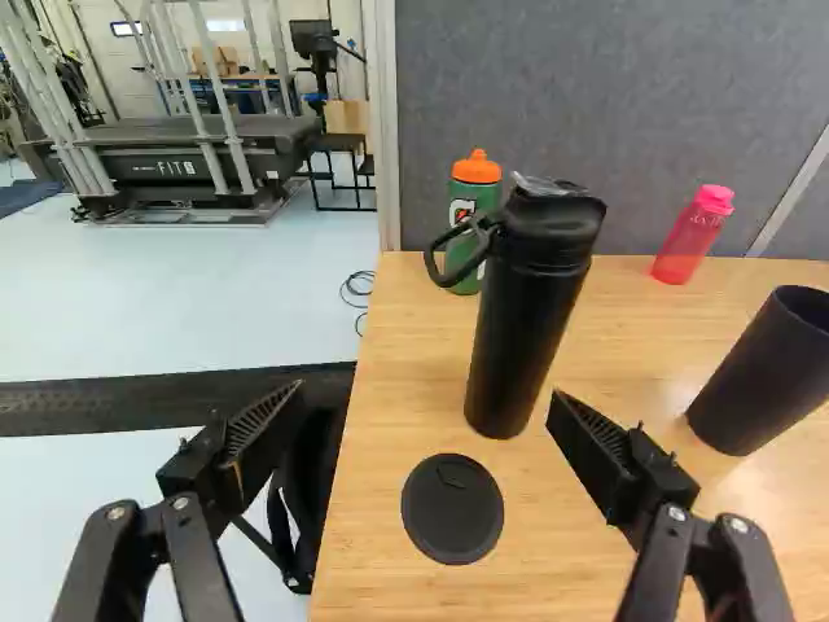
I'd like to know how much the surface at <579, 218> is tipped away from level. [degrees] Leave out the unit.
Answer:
51
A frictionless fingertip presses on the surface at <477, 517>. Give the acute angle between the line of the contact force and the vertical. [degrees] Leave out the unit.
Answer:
2
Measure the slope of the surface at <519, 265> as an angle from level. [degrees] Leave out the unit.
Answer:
87
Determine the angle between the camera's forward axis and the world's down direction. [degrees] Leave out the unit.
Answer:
52
